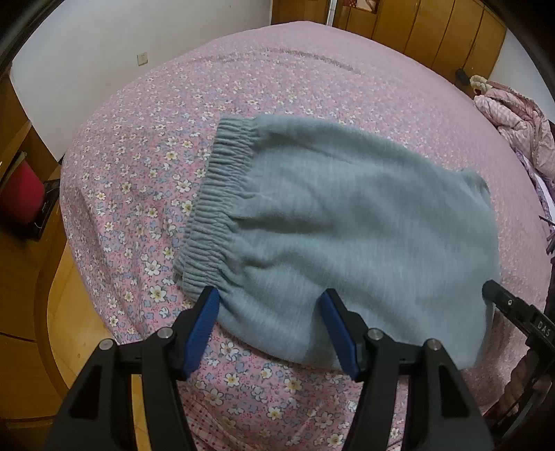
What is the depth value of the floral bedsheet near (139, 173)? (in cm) Approximately 16 centimetres.
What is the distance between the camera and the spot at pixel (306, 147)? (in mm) Looks like 142 millimetres.
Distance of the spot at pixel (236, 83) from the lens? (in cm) 23 centimetres or so.
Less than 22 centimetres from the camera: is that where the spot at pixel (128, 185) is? Yes
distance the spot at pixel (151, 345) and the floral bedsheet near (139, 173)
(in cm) 16 centimetres or so.
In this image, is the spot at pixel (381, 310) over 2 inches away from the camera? Yes
